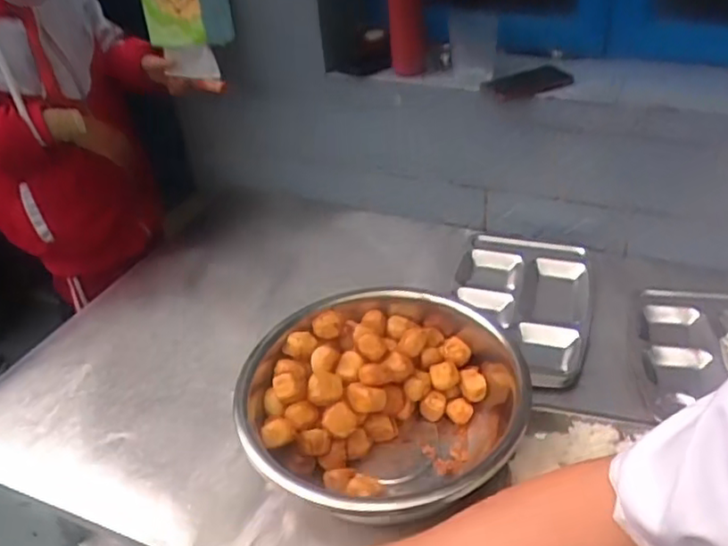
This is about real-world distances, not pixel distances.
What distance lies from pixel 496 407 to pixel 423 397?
0.373 feet

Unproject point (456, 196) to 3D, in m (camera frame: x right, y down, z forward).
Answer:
(0.192, -0.159, 1.327)

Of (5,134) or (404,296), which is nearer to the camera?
(404,296)

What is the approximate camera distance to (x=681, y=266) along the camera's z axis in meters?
1.15

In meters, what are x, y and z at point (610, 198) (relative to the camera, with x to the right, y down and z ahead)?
(0.452, -0.137, 1.150)

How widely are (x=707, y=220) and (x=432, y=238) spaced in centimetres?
54.8

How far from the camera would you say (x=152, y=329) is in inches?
44.52

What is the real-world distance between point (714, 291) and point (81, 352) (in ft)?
3.59

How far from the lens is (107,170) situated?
1.32 m

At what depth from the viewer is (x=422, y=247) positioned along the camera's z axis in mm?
1413

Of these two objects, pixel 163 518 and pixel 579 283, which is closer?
pixel 163 518

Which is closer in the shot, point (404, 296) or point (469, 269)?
point (404, 296)

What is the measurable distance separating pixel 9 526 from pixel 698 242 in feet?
5.51

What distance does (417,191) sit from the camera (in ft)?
4.33

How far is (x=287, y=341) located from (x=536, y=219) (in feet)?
1.83

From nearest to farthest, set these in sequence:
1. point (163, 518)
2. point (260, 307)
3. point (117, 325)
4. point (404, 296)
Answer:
point (163, 518) → point (404, 296) → point (117, 325) → point (260, 307)

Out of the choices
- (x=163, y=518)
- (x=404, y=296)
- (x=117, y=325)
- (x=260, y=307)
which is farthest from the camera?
(x=260, y=307)

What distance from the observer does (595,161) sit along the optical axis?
3.629 feet

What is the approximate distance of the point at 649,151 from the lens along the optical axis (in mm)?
1065

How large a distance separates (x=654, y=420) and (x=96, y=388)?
85.4 cm

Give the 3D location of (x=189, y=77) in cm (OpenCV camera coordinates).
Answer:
(-33.6, -37.9, 127.2)

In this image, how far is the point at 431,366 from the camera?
0.95m

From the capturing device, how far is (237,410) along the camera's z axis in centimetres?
86.9
